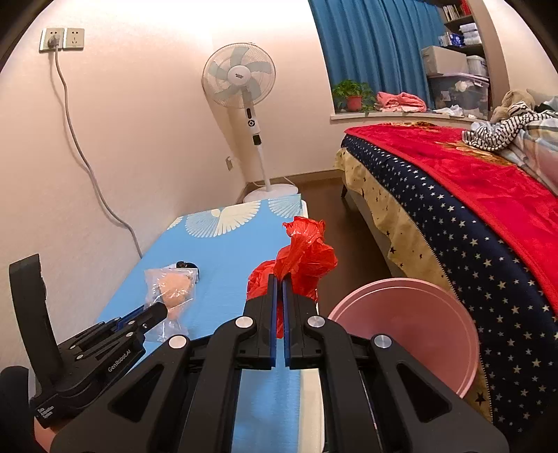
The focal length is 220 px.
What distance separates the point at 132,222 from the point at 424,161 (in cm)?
78.0

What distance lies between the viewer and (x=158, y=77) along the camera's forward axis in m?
0.602

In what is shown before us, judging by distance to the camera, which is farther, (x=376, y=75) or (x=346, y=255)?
(x=376, y=75)

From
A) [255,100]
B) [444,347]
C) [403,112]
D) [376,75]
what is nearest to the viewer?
[444,347]

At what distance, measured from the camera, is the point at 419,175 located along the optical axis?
0.379m

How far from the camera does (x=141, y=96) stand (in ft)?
1.714

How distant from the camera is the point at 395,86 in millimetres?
1630

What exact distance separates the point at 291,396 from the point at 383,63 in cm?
255.0

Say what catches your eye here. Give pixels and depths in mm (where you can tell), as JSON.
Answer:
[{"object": "crumpled red plastic bag", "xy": [305, 256], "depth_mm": 122}, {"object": "bed", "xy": [471, 208]}, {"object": "pink bin", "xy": [411, 323], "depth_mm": 318}]

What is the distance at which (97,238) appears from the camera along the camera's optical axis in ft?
1.238

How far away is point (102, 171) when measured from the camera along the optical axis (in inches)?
15.60

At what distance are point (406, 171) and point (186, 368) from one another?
525 mm

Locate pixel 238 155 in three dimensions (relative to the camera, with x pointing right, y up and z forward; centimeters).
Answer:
(-31.5, 57.0, 156.5)

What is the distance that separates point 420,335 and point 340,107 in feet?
5.857

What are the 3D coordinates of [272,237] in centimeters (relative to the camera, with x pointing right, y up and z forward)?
(-1.4, -2.0, 50.2)

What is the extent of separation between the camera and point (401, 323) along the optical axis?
0.333 metres

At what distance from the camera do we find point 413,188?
0.386 metres

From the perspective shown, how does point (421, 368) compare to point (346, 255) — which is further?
point (346, 255)
